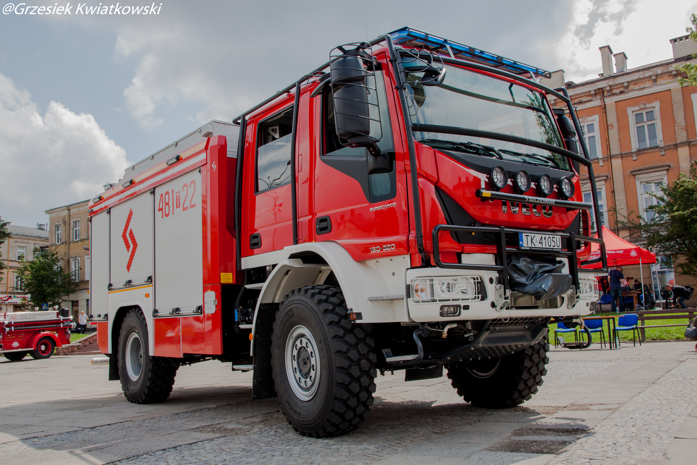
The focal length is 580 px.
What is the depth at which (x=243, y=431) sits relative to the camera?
504 centimetres

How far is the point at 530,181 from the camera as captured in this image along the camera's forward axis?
14.6ft

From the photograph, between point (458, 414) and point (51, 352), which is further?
point (51, 352)

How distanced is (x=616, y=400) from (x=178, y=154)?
18.1ft

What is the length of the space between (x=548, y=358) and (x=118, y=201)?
623cm

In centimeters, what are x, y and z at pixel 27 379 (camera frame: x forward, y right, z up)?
(1301, -726, -333)

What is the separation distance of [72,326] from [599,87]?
2853 cm

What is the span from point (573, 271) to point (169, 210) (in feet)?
15.3

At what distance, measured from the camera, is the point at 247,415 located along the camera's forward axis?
19.7 ft

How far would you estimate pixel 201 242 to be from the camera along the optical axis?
20.5ft

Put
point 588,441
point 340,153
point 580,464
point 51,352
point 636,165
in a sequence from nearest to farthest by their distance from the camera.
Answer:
point 580,464 < point 588,441 < point 340,153 < point 51,352 < point 636,165

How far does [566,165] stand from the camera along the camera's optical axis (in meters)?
5.14

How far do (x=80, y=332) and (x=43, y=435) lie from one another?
3747cm

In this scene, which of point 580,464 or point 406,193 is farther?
point 406,193

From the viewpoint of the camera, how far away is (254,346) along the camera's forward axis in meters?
5.18

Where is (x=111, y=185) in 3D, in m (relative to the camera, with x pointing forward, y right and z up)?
(8.88, -3.66, 0.73)

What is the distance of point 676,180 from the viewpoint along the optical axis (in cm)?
2762

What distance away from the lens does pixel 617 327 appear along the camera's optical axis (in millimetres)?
12312

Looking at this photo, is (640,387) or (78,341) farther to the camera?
(78,341)

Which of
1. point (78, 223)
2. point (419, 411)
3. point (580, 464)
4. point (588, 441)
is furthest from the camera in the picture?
point (78, 223)

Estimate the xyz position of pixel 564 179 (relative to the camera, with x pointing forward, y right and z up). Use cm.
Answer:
(470, 177, 43)

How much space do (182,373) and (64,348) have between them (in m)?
14.6

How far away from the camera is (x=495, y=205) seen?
4.25 metres
